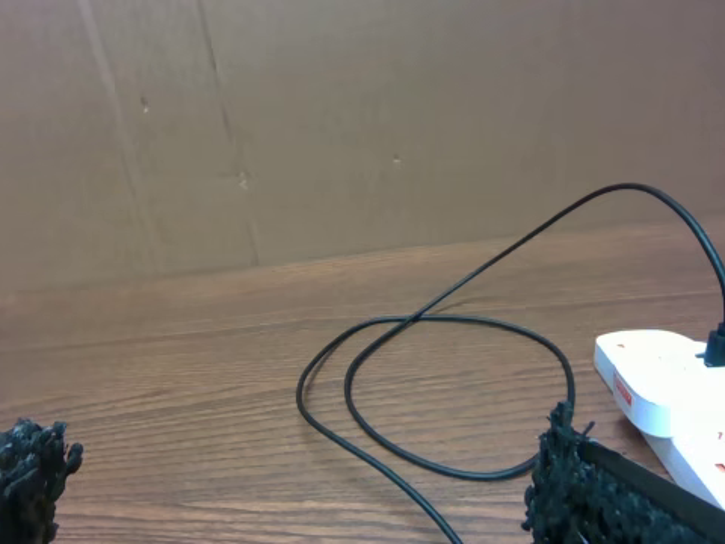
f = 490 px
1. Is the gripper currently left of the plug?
Yes
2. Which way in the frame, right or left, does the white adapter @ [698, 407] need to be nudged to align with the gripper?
Left
